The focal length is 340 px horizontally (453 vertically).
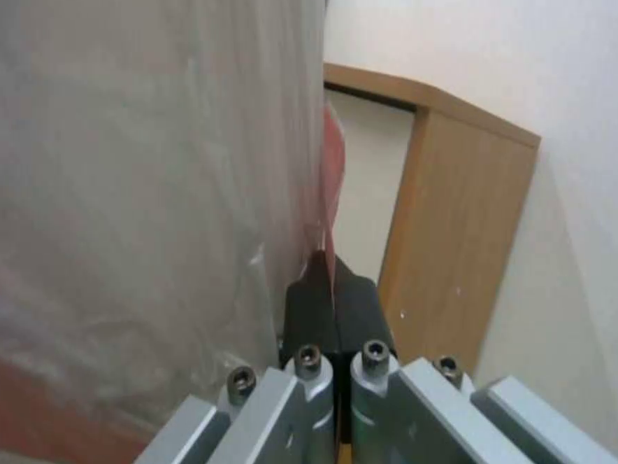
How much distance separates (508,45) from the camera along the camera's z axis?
0.525 m

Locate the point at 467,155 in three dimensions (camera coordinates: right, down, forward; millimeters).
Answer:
(156, -56, 339)

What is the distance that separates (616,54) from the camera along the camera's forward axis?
439 mm

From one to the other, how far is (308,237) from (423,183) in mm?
194

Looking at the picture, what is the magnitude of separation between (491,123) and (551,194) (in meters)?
0.211

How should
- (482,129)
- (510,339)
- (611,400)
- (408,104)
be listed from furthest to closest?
(510,339) > (611,400) > (482,129) > (408,104)

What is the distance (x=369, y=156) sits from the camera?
0.312m

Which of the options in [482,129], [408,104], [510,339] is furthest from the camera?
[510,339]

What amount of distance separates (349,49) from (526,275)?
0.479 meters

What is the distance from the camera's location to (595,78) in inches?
17.88

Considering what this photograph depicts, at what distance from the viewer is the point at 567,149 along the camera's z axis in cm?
47.7

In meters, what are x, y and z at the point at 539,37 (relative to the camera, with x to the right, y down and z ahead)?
(0.332, -0.210, 0.496)

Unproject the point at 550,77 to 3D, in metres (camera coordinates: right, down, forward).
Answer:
(0.343, -0.165, 0.488)

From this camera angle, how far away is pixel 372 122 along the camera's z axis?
30.6cm

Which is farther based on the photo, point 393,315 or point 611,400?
point 611,400

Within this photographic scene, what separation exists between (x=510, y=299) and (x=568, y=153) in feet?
0.582

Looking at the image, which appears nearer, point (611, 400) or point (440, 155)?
point (440, 155)

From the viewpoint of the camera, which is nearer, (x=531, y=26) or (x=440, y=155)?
(x=440, y=155)

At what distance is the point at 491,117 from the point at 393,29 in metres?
0.372

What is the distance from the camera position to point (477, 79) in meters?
0.558

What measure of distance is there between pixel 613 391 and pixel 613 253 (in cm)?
13.7

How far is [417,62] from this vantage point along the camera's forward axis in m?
0.632

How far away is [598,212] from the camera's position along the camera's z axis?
455mm
